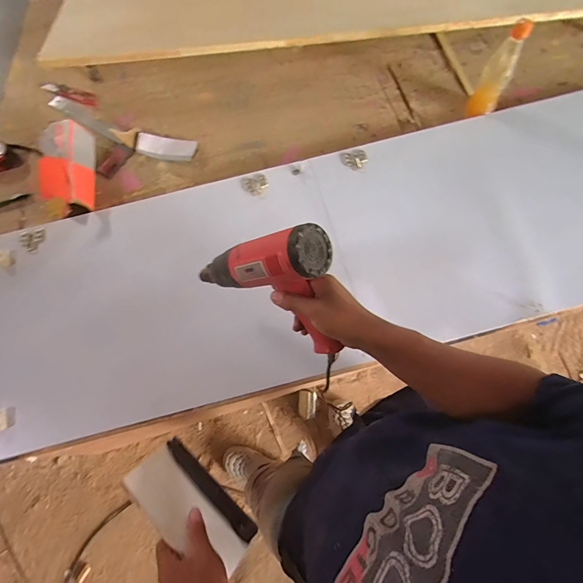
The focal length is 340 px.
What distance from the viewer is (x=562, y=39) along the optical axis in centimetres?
86.6

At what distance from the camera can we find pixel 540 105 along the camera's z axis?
768 mm

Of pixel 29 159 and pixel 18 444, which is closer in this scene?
pixel 18 444

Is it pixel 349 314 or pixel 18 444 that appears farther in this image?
pixel 18 444

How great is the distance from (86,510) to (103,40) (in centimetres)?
169.2

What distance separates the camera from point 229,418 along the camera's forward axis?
1462mm

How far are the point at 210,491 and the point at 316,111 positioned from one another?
87.0 centimetres

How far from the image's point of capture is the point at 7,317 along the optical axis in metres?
0.71

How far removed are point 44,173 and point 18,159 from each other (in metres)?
0.25

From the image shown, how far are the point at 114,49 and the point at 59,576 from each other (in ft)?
6.22

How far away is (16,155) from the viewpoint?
878 mm

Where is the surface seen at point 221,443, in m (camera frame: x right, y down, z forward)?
(-0.292, 0.633, 1.434)

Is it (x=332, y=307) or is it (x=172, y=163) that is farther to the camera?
(x=172, y=163)

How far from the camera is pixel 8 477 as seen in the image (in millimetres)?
1422

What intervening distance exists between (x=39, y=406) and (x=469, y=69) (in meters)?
1.25

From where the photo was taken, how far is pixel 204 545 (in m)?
0.50

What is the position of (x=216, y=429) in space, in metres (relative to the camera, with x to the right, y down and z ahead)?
(-0.317, 0.578, 1.450)

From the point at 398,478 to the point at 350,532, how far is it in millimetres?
70

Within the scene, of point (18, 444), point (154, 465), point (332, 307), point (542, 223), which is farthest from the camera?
point (542, 223)

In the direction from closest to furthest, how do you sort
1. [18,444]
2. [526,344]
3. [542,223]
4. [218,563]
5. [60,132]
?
[218,563]
[18,444]
[60,132]
[542,223]
[526,344]

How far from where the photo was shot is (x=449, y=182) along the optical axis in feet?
2.87

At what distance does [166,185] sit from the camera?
82.0 cm

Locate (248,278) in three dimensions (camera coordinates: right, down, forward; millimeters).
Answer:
(-60, -19, 485)
